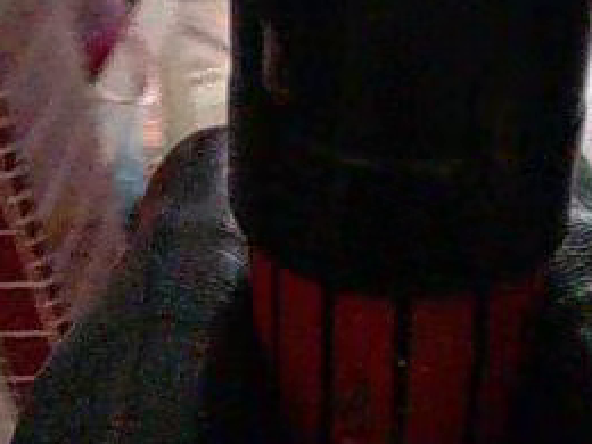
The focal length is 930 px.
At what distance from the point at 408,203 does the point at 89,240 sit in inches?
28.54

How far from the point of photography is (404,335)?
0.202 ft

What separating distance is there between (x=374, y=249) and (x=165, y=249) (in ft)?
0.055

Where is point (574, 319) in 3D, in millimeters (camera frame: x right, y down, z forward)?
(19, 7, 64)

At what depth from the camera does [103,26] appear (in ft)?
3.116

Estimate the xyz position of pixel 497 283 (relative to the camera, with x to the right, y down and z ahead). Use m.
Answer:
(0.013, 0.004, 0.061)

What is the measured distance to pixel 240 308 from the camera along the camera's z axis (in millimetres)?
66

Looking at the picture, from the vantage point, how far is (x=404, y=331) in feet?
0.201

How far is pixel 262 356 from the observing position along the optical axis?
6.7cm

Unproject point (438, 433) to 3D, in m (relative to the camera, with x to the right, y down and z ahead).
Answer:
(0.010, 0.015, 0.066)

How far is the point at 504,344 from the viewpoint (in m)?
0.064

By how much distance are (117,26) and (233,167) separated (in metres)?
0.950

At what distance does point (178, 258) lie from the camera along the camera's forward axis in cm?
6.7

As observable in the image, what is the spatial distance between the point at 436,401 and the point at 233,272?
0.017m

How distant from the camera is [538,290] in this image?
0.065 meters

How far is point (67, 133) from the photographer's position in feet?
2.331

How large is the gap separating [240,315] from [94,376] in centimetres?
1.1
